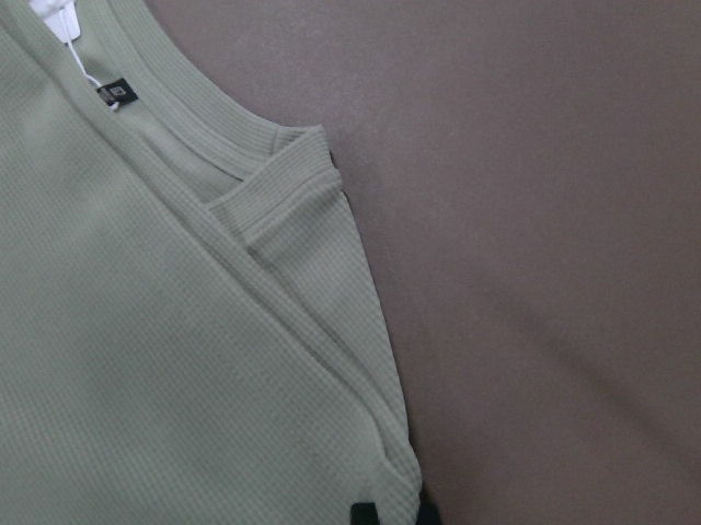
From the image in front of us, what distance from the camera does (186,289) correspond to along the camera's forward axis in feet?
0.599

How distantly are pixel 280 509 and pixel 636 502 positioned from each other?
0.108 meters

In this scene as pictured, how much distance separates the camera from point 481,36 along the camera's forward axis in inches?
7.81

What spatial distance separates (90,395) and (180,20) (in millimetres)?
160

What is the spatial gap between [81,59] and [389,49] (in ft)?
0.447

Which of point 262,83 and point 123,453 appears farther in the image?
point 262,83

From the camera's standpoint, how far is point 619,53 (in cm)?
18.8

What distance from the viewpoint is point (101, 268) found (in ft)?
0.627

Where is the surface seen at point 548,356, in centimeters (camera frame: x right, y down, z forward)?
(6.4, 3.1, 16.4)

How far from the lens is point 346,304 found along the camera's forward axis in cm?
17.6

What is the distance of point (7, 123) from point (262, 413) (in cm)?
17.2

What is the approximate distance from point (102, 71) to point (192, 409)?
0.496 ft

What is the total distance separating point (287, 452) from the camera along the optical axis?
6.52 inches

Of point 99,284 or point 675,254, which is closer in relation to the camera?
point 675,254

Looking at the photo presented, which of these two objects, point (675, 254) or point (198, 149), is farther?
point (198, 149)

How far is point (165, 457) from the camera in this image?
0.171m

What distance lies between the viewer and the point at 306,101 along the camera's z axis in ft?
0.664

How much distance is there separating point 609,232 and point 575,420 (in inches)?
2.50

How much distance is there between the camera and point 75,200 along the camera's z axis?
0.203 meters

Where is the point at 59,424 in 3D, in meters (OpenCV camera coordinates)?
(-0.103, 0.058, 0.178)

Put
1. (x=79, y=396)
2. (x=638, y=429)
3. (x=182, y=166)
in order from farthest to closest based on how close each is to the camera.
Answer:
(x=182, y=166), (x=79, y=396), (x=638, y=429)

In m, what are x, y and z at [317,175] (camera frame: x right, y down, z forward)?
(-0.013, -0.031, 0.184)

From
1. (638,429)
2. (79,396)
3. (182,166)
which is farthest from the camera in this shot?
(182,166)
